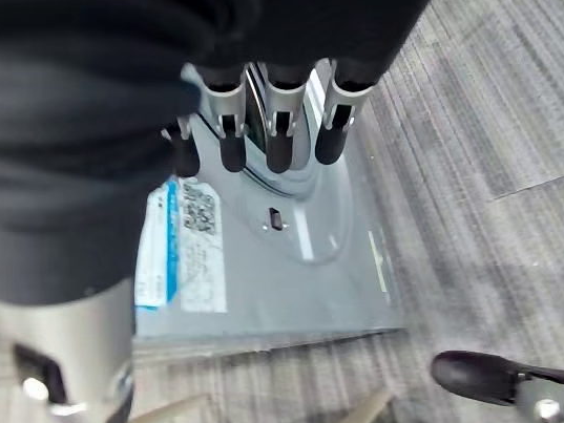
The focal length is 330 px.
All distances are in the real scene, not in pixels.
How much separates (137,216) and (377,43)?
0.073 metres

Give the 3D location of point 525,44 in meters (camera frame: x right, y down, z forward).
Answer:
(0.385, -0.263, 0.551)

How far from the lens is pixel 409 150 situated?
59.7 centimetres

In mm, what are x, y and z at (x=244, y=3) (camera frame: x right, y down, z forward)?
(-7, -41, 68)

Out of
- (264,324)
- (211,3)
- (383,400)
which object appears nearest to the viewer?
(211,3)

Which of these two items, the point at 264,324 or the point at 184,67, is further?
the point at 264,324

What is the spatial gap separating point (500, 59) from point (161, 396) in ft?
3.056

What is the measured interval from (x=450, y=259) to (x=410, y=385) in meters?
0.210

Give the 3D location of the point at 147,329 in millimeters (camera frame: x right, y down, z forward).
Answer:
(-54, 48, 129)

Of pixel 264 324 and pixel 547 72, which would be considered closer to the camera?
pixel 264 324

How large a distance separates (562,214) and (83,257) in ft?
1.947

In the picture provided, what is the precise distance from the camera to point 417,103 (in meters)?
0.612

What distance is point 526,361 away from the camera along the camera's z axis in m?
0.454

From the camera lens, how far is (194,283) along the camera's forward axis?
155 millimetres

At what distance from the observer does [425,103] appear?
1.984 ft

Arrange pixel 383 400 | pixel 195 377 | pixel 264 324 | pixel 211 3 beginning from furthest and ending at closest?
pixel 195 377
pixel 383 400
pixel 264 324
pixel 211 3

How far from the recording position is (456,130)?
22.34 inches

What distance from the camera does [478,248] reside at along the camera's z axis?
0.512 meters

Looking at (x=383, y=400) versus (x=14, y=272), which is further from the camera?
(x=383, y=400)

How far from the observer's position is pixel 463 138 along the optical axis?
0.560 meters

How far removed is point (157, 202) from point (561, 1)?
0.708 metres

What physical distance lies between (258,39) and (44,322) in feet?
0.278

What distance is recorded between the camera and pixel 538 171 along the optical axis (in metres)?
0.499
